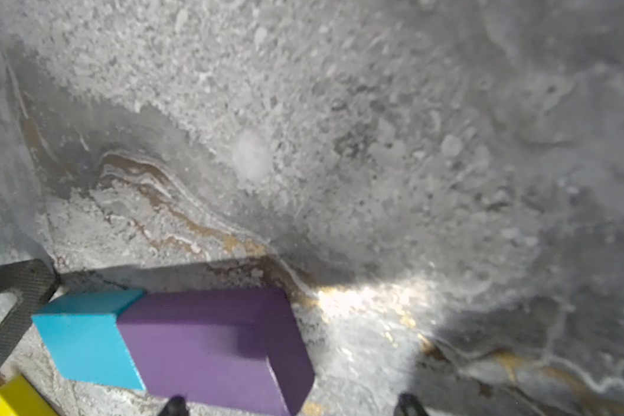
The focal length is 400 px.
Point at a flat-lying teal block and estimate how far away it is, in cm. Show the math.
Location: (77, 320)
Edge pixels: (88, 293), (89, 382)
Span in pixels = √((89 − 88)² + (382 − 293)²) = 89 px
Physical span ≈ 3.3 cm
Distance = focal length × physical span / span in pixels = 400 × 3.3 / 89 = 14.8 cm
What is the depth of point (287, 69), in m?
0.09
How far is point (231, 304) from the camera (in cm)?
11.2
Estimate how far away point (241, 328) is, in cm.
10.3
